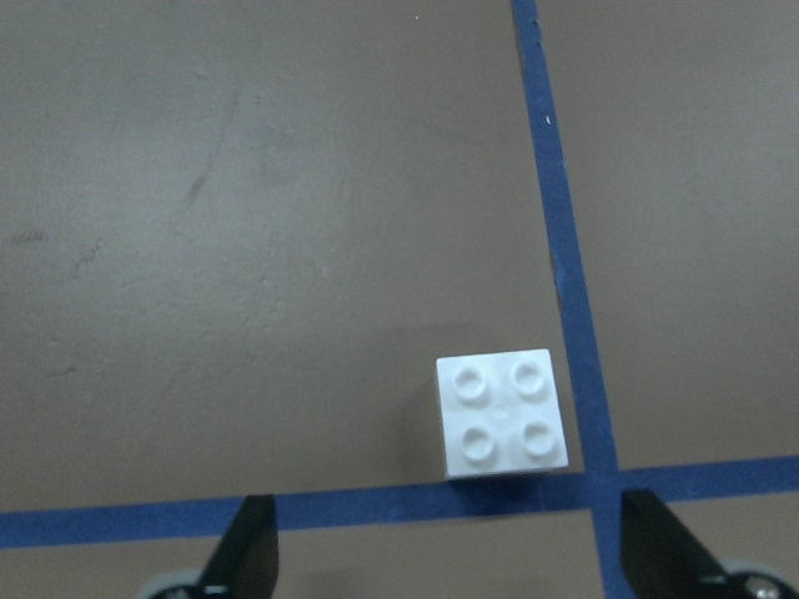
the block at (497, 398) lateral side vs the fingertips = right
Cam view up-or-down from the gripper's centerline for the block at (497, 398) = up
